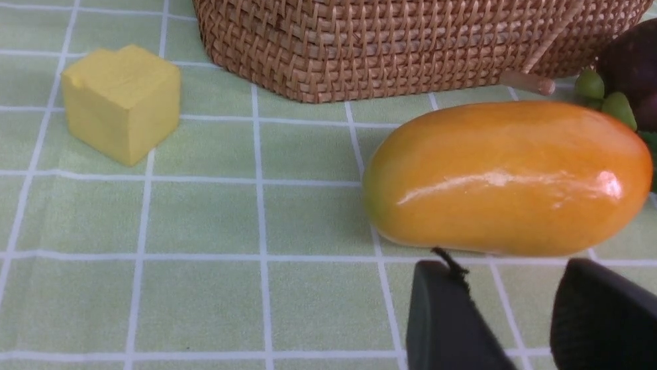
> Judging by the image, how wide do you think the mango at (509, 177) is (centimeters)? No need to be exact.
6 cm
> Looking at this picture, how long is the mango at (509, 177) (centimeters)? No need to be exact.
11 cm
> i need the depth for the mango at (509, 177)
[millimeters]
211 mm
